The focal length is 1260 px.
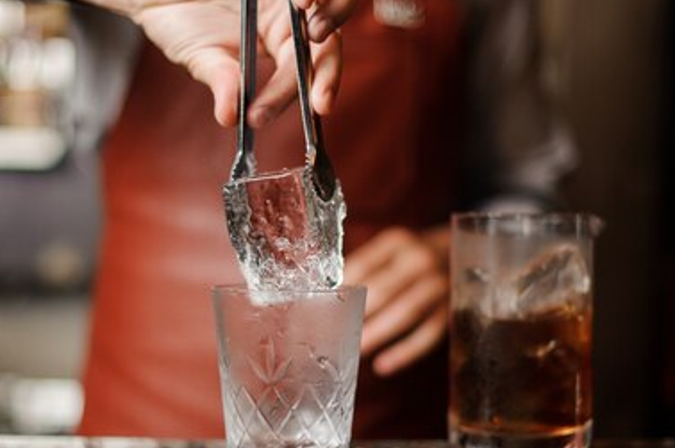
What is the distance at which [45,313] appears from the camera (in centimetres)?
281

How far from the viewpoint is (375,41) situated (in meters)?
1.85

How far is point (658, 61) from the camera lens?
2860 millimetres

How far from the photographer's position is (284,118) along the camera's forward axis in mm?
1715

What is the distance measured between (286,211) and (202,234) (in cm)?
82

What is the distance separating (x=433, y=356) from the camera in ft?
5.95

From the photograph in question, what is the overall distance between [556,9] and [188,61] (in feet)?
6.00

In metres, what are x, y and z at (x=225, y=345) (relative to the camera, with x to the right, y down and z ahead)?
(-0.08, 0.09, 0.90)

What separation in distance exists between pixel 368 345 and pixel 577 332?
1.74 ft

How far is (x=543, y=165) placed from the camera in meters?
2.01

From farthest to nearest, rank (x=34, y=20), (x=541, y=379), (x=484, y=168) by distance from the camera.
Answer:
(x=34, y=20) → (x=484, y=168) → (x=541, y=379)

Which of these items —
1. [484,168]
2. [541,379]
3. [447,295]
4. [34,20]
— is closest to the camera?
[541,379]

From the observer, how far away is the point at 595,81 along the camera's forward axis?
112 inches

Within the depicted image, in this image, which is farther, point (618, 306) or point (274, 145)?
point (618, 306)

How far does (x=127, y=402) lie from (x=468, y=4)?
2.62ft

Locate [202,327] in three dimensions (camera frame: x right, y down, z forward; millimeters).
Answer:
(-186, 143, 1730)

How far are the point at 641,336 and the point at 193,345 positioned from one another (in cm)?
143

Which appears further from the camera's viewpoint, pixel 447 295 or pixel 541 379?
pixel 447 295

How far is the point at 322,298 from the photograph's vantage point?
0.87 m

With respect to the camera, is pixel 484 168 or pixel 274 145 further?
pixel 484 168

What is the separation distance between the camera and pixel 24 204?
9.04 ft

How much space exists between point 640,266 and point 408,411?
1.25 meters

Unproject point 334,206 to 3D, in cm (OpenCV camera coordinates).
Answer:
(0, -1, 98)
